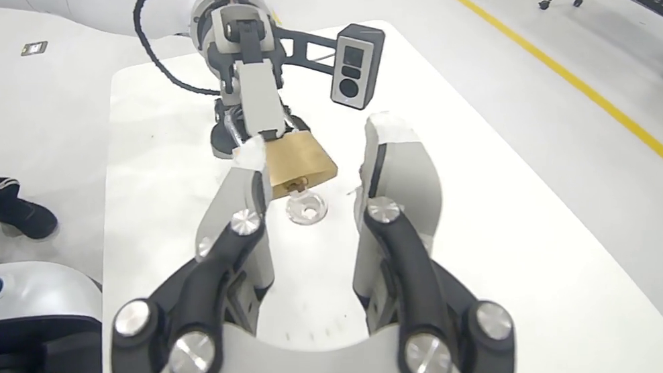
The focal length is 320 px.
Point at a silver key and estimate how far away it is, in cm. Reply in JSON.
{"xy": [306, 204], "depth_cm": 42.4}
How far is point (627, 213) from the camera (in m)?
1.256
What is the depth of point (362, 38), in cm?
25.8
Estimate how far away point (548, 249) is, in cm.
38.6
